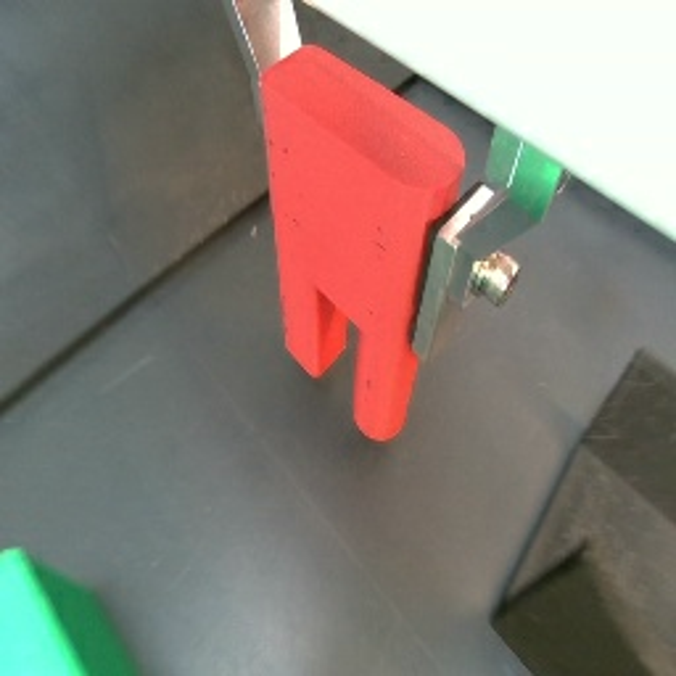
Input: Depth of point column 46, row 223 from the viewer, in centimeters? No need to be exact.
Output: Roughly 20 centimeters.
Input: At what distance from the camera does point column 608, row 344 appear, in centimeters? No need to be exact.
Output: The camera is 22 centimeters from point column 608, row 344.
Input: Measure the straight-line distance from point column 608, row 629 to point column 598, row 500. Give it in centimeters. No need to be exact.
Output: That's roughly 8 centimeters.
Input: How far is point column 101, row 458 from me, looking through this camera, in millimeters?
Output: Point column 101, row 458 sits about 194 millimeters away.
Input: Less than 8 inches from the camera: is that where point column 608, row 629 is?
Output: Yes
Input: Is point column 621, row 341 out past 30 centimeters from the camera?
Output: No
